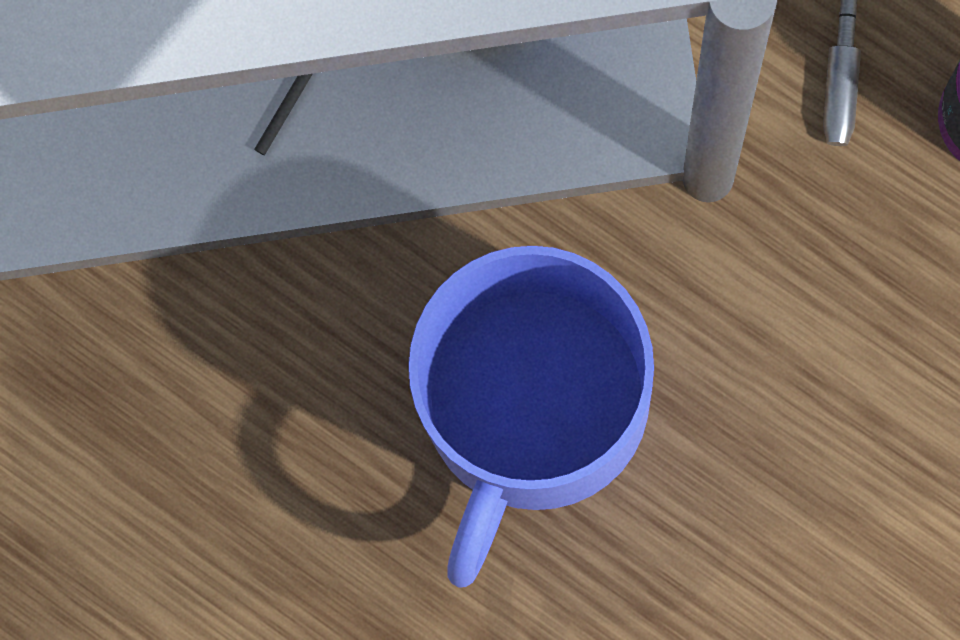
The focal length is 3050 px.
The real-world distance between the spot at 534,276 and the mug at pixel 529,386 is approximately 2.1 inches.
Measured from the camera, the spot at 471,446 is 45.5 inches away.
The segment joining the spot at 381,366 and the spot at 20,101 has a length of 11.9 inches.
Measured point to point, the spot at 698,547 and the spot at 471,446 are 3.7 inches apart.
